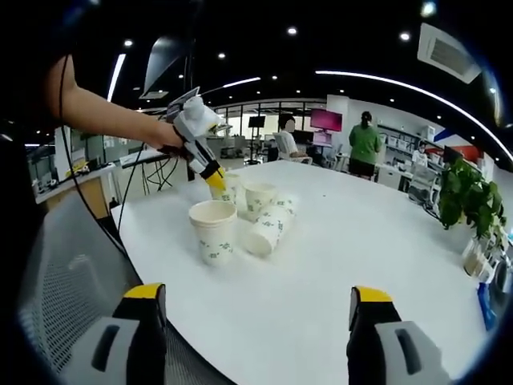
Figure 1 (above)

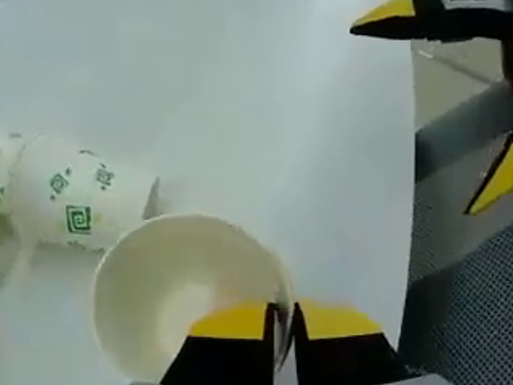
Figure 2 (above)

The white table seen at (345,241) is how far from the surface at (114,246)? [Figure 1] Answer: 0.522 m
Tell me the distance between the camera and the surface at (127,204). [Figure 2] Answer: 0.179 m
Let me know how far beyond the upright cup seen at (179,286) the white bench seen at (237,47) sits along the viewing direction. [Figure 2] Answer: 0.211 m
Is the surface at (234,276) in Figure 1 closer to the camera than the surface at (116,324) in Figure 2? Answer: No
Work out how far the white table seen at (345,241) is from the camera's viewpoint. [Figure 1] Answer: 0.349 m
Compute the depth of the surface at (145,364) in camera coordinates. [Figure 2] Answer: 0.115 m
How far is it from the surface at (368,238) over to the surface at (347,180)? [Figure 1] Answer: 0.641 m
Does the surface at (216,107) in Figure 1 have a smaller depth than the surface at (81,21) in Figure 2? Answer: No
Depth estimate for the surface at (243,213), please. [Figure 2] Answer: 0.246 m
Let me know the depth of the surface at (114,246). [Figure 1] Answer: 0.264 m
